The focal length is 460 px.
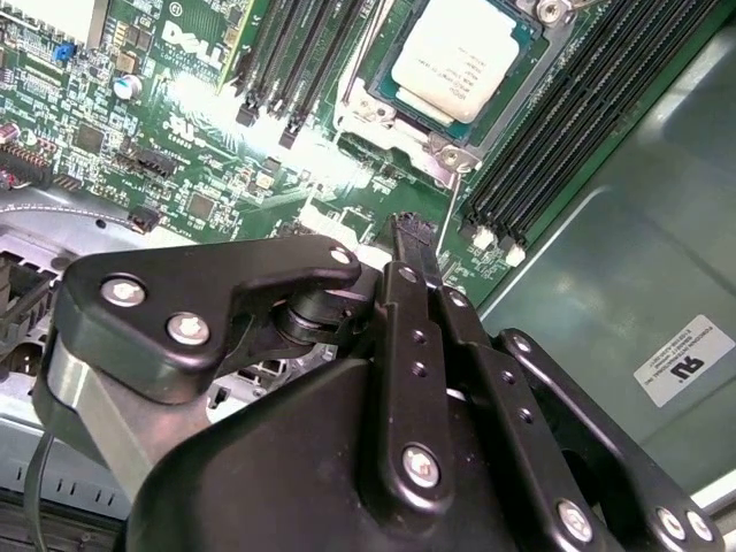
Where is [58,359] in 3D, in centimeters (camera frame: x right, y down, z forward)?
(-5.0, 1.4, 7.3)

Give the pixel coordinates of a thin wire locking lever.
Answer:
(451, 201)

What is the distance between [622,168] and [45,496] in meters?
0.326

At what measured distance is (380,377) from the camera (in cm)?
8.1

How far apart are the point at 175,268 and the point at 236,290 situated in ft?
0.038

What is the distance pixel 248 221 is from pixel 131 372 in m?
0.179

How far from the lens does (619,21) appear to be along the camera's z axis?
186 mm

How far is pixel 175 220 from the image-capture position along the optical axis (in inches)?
9.40

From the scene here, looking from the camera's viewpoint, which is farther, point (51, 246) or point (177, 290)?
point (51, 246)

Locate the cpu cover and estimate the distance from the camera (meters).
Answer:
(385, 109), 0.204 meters

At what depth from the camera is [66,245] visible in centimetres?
26.3

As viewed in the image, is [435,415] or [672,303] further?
[672,303]

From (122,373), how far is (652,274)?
17.8cm

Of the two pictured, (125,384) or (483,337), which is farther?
(483,337)

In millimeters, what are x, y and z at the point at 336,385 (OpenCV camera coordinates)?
(-5, 20, 80)

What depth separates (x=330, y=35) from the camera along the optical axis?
0.189 metres

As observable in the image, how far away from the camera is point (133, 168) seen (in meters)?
0.222

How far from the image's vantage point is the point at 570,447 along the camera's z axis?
4.03 inches

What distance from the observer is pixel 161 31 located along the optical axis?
191mm
